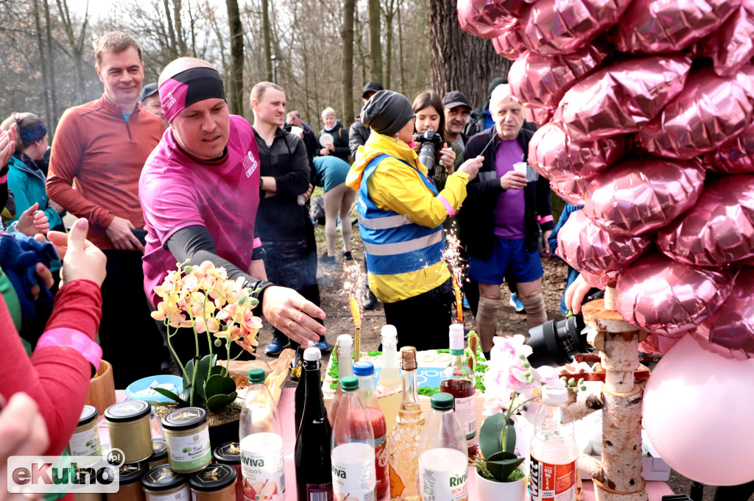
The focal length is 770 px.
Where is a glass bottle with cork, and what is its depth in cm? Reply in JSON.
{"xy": [462, 388], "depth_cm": 154.5}
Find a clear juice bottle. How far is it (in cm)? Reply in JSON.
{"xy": [375, 420], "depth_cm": 145.1}
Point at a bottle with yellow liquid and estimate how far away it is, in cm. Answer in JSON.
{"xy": [389, 378], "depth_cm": 180.2}
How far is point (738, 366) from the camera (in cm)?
129.6
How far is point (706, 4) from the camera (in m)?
1.180
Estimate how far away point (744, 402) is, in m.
1.274
